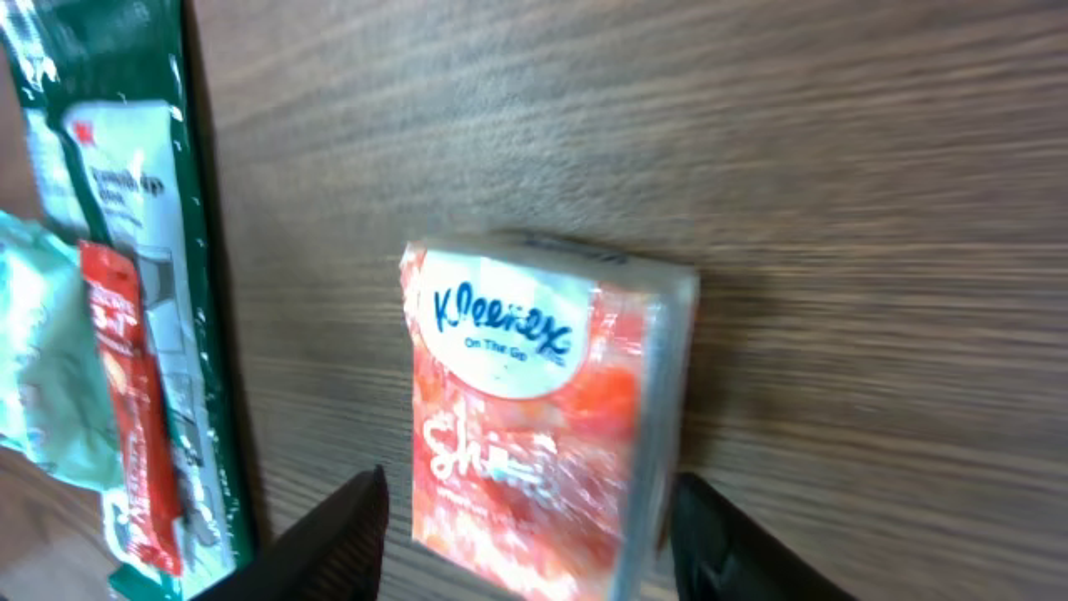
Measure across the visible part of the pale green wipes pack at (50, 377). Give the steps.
Physical size ≈ 11.1 cm
Edges: (30, 222), (64, 480)
Size in pixels = √((64 − 30)² + (480 − 222)²) = 260 px
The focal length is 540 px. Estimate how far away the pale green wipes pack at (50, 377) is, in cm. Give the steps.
Depth = focal length × physical size / size in pixels = 540 × 11.1 / 260 = 23.1 cm
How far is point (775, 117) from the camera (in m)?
0.09
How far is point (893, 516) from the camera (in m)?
0.10
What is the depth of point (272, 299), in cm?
18.1
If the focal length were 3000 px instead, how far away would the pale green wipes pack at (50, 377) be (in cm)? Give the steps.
Depth = focal length × physical size / size in pixels = 3000 × 11.1 / 260 = 128.1 cm
